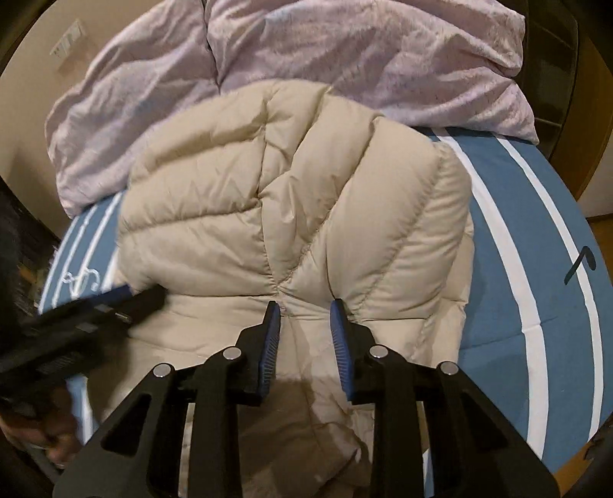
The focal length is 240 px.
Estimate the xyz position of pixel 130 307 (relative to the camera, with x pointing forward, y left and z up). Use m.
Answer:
(0.118, 0.114, -0.038)

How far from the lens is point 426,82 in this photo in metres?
0.214

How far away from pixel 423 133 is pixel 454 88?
8.7cm

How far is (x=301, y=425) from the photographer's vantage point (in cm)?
9.7

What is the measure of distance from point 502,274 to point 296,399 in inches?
7.82

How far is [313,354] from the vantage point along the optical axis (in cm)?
12.1

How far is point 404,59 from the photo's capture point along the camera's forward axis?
0.200 m

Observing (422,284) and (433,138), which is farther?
(433,138)

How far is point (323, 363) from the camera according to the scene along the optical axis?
11.6 centimetres

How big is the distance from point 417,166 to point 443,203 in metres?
0.022

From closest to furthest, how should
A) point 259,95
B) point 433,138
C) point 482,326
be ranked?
point 259,95, point 482,326, point 433,138

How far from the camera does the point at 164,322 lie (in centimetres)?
14.1

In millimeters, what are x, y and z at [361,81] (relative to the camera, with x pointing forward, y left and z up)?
(244, -71, 217)

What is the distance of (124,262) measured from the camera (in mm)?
152

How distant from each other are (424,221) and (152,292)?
0.580 ft

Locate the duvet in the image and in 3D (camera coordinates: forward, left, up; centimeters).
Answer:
[364,58], at (21.6, -7.2, 23.8)

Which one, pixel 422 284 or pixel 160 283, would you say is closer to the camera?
pixel 422 284

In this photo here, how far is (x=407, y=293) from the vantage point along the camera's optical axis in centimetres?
10.6
